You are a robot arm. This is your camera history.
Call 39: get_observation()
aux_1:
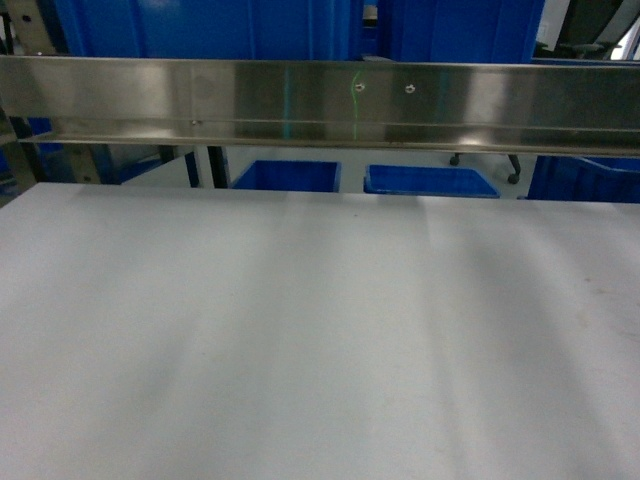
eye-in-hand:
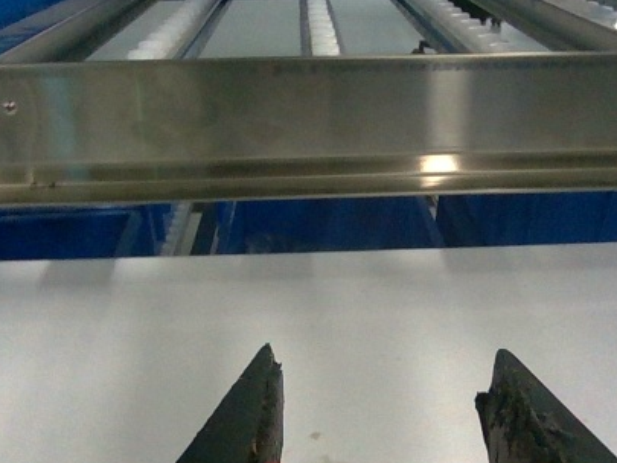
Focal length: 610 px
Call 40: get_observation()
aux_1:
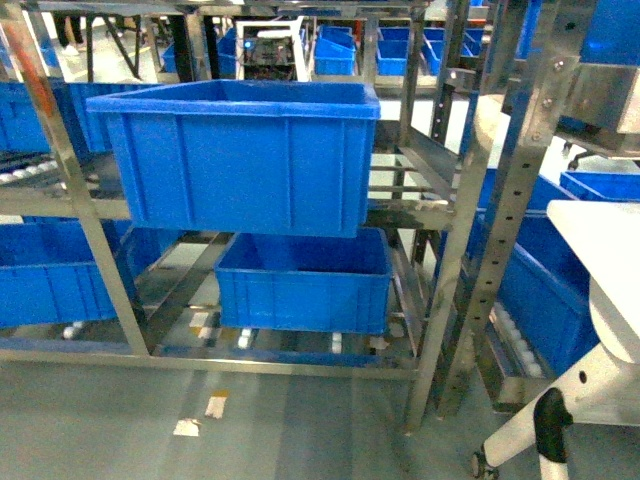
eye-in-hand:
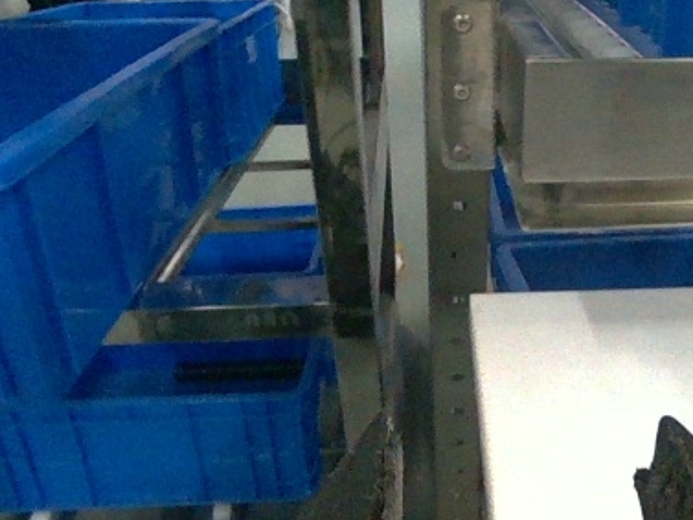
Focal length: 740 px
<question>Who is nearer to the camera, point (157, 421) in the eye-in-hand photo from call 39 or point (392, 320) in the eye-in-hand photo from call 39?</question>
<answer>Point (157, 421) in the eye-in-hand photo from call 39.</answer>
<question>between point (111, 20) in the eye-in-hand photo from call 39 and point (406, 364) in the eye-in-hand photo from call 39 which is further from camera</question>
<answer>Point (111, 20) in the eye-in-hand photo from call 39.</answer>
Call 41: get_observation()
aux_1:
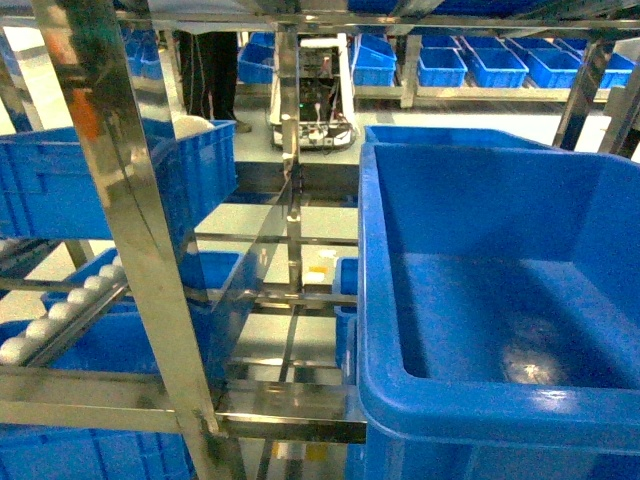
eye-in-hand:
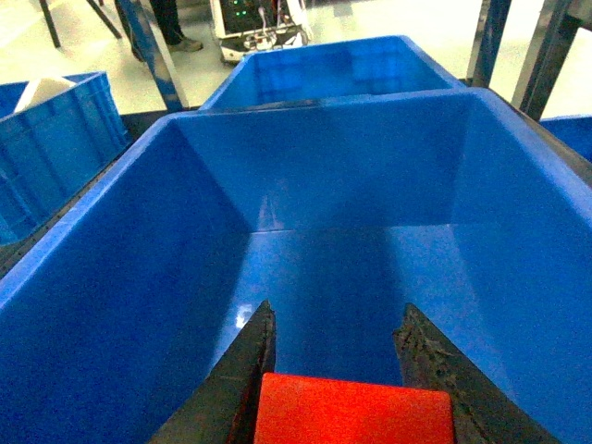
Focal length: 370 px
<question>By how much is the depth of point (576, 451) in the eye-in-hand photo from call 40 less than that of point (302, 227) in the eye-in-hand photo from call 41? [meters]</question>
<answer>0.096 m.</answer>
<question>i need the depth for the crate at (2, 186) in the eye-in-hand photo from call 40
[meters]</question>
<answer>Approx. 0.419 m.</answer>
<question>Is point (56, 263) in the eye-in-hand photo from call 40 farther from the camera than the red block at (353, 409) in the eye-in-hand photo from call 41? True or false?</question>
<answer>True.</answer>
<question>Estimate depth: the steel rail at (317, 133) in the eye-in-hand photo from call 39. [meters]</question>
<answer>Approx. 0.407 m.</answer>
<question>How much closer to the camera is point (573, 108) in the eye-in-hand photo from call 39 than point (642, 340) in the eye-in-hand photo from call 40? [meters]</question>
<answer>0.062 m.</answer>
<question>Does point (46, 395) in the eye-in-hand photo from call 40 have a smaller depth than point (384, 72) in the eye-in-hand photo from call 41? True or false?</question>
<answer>True.</answer>
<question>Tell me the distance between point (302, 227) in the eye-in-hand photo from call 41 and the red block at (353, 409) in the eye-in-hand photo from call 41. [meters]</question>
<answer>Approx. 0.431 m.</answer>
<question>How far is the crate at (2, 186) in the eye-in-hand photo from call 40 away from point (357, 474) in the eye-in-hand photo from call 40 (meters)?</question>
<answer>Approx. 0.388 m.</answer>
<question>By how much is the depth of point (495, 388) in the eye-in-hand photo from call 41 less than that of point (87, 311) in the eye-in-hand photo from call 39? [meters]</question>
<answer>0.396 m.</answer>
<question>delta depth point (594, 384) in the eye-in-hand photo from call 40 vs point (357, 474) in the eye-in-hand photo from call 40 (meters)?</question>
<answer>Approx. 0.356 m.</answer>
